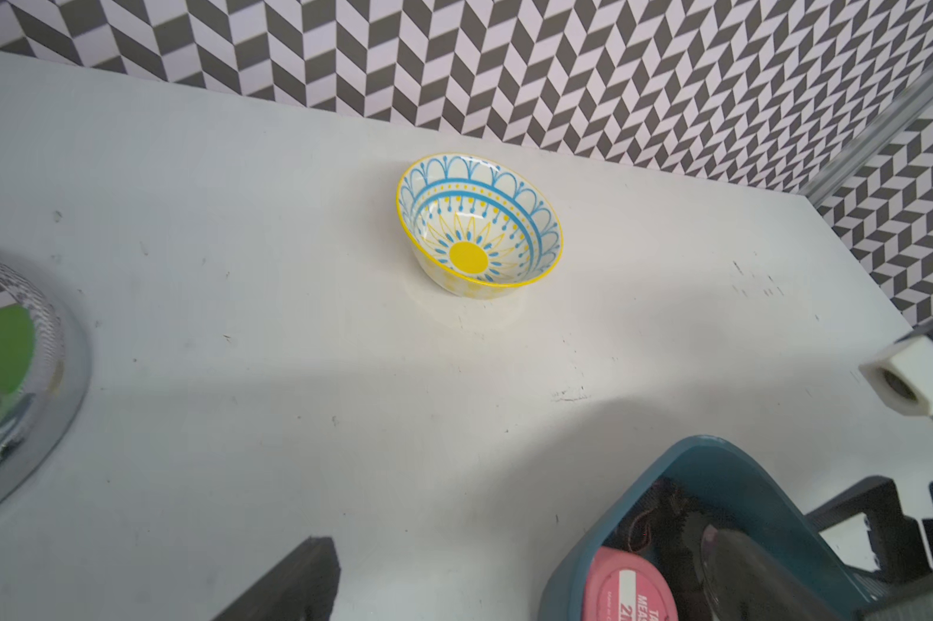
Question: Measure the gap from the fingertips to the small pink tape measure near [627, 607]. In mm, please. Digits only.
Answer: 173

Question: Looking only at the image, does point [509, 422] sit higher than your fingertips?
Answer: yes

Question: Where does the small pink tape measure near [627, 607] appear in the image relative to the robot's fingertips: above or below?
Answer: below

